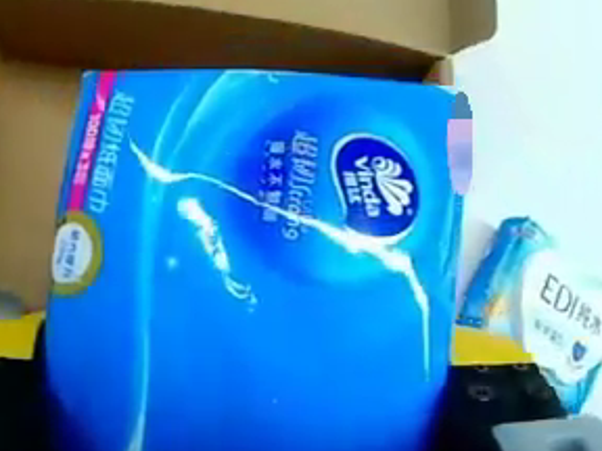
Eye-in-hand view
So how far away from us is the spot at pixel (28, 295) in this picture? The estimated depth of the spot at pixel (28, 295) from the camera is 9.3 inches.
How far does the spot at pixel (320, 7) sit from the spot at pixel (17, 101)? The distance from the spot at pixel (17, 101) to the spot at pixel (320, 7) is 8.3 inches.
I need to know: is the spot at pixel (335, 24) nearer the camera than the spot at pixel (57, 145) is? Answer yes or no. Yes
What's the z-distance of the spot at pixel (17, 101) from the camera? From where the picture was taken, the spot at pixel (17, 101) is about 9.6 inches away.
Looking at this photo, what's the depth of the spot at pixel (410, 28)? From the lens, the spot at pixel (410, 28) is about 8.3 inches away.
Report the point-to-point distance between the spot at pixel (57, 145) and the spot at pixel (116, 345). The real-world distance between the spot at pixel (57, 145) and the spot at pixel (116, 345) is approximately 8.9 inches.
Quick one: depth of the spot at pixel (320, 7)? The camera is separated from the spot at pixel (320, 7) by 7.9 inches.
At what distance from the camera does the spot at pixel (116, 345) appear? The image puts the spot at pixel (116, 345) at a depth of 2.9 inches.
